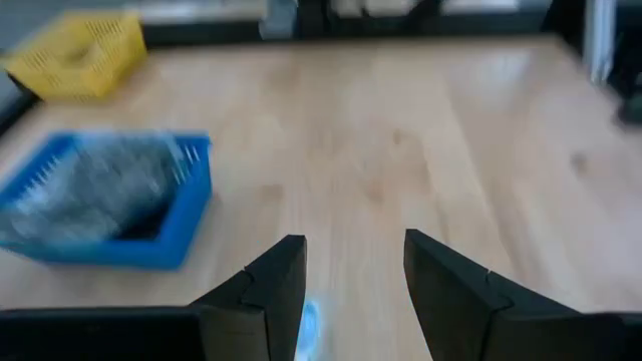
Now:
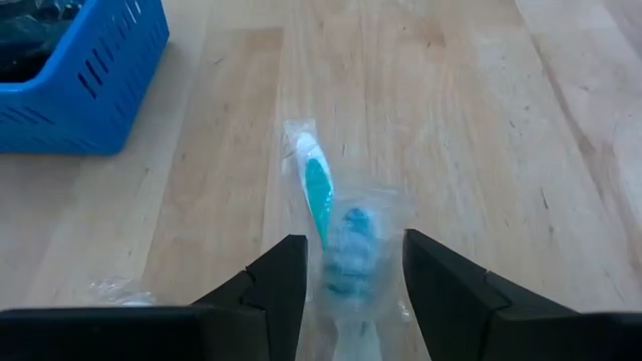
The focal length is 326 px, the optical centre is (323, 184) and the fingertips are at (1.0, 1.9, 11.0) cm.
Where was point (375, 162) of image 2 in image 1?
[334, 281]
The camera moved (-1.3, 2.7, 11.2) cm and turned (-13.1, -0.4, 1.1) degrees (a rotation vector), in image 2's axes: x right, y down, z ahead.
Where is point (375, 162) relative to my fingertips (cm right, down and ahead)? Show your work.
Same point in image 1: (334, 281)
Lens distortion: small
Without the rotation = (334, 281) rotated by (13.1, 0.4, -1.1) degrees = (337, 204)
Shift in y = 204 - 162 = 42 px
Pixels from centre = 204 - 184 = 20 px
Depth = (focal length * move down - pixels from centre * move ahead) / shift = (326 * 2.7 - 20 * 11.2) / 42 = (880.2 - 224) / 42 = 656.2 / 42 = 15.6 cm
Right of the camera = (x - centre x) * depth / focal length = (375 - 323) * 15.6 / 326 = 2.5 cm
Down from the camera = (y - centre y) * depth / focal length = (162 - 184) * 15.6 / 326 = -1.1 cm
From the fingertips = (right, down, depth) - fingertips = (2.5, -1.1, 15.6) - (1.0, 1.9, 11.0) = (1.5, -3.0, 4.6) cm
Between the fingers? no
